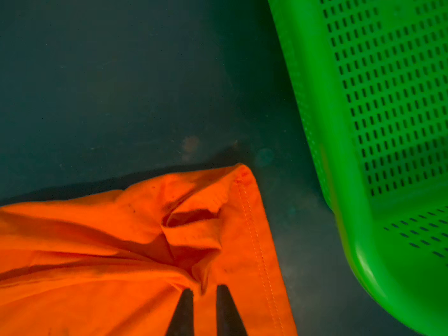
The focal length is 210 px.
For the orange t-shirt @ column 36, row 291, what's the left/right correction for the gripper? Reply in plain English. -> Something like 0.155 metres to the left.
which way to nudge the arm for the green basket @ column 397, row 68, left or right
Reply in plain English. -> right
My camera shows the green basket @ column 397, row 68; should I move up or down in this frame to point straight at it? Reply in plain English. -> It has to go up to point at the green basket @ column 397, row 68.
